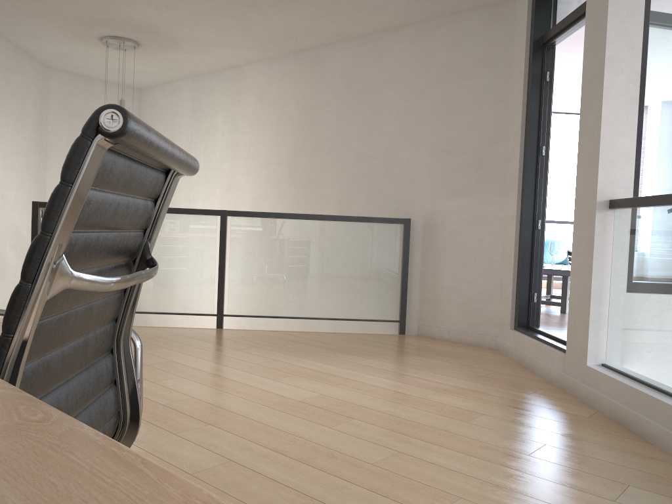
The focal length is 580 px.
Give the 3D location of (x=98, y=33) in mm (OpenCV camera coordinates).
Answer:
(-2328, -2142, 5696)

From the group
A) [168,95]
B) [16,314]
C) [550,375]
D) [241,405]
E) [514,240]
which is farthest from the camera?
[168,95]

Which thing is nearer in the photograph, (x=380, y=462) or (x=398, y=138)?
(x=380, y=462)

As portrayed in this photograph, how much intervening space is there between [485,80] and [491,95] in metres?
0.14

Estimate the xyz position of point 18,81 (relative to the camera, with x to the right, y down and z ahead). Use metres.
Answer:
(-3.46, -1.86, 6.34)

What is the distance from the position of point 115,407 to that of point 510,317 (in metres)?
3.67

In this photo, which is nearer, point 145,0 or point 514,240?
point 514,240

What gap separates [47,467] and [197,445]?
7.11ft

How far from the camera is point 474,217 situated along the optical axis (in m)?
4.68

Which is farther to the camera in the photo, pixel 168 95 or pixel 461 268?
pixel 168 95

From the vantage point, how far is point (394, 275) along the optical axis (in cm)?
502

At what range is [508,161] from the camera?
4.47 meters

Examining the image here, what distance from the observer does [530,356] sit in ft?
12.7

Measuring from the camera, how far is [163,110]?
7.65 meters

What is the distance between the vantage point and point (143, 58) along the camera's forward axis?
6488 mm

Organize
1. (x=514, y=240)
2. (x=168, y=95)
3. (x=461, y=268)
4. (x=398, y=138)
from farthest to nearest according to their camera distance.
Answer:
(x=168, y=95), (x=398, y=138), (x=461, y=268), (x=514, y=240)

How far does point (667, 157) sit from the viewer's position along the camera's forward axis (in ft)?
10.9

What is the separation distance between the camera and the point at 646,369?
9.09 ft

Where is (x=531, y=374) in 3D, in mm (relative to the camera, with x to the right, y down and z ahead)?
(1262, 789, 3750)

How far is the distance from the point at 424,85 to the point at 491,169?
1.00 metres

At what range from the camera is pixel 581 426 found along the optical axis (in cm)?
274

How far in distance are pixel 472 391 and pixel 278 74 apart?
4198 millimetres

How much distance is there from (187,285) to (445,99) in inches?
105
